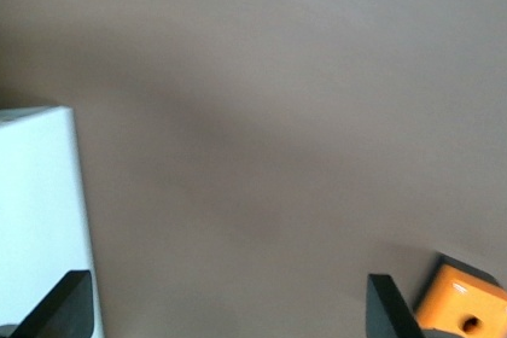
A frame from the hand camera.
gap fingertips the cube @ <467, 309>: 41.3 cm.
